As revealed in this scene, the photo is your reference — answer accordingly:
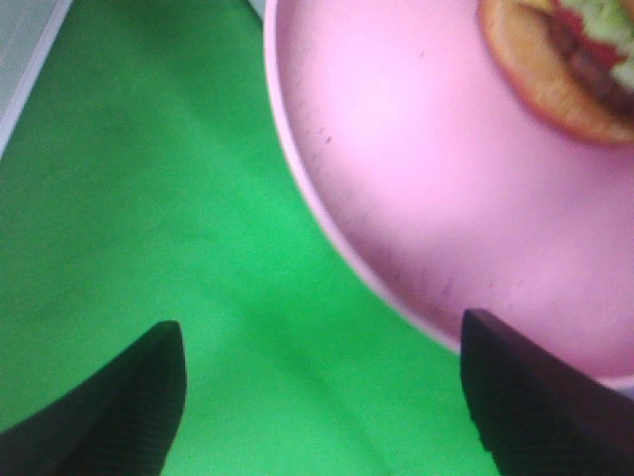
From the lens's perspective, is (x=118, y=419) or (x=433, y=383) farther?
(x=433, y=383)

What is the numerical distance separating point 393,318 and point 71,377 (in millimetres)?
142

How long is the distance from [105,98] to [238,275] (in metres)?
0.096

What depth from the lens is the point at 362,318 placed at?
0.230 metres

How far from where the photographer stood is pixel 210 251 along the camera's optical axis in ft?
0.728

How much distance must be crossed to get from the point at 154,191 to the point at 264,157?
0.051 m

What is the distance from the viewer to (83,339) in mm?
213

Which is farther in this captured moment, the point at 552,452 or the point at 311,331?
the point at 311,331

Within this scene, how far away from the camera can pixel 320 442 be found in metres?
0.227

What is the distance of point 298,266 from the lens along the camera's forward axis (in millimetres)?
227

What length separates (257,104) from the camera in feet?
0.734

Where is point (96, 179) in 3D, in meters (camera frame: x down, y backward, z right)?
(-0.017, -0.214, -0.095)

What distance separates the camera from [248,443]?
222 millimetres

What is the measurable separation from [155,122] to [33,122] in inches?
1.95

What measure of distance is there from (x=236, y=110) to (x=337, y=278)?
0.089 metres

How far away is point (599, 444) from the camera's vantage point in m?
0.068

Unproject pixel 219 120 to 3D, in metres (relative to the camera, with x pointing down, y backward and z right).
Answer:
(-0.045, -0.222, -0.044)

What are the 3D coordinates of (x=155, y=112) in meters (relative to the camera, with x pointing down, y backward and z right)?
(-0.047, -0.218, -0.071)

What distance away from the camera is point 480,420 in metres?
0.112

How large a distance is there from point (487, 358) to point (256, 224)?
13.7 cm
